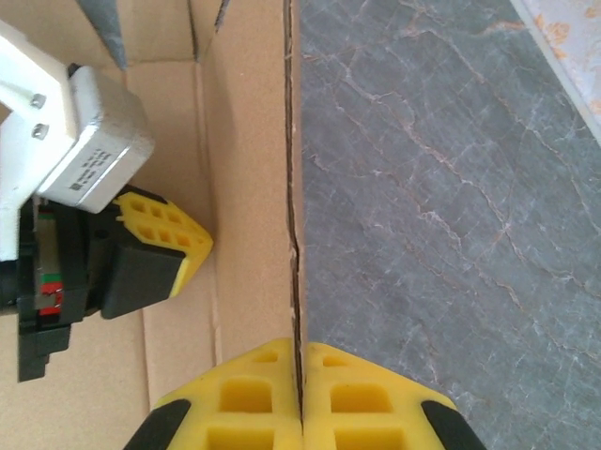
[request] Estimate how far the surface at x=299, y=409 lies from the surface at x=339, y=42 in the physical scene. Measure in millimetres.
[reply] 261 millimetres
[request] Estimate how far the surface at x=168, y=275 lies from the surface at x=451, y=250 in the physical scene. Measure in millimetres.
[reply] 201 millimetres
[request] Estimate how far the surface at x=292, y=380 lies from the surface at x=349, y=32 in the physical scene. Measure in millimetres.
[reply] 260 millimetres
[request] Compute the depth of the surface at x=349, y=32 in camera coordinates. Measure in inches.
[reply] 10.4 inches
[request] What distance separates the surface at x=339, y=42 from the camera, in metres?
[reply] 0.264 metres
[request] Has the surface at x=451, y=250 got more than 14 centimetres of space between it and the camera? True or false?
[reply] true
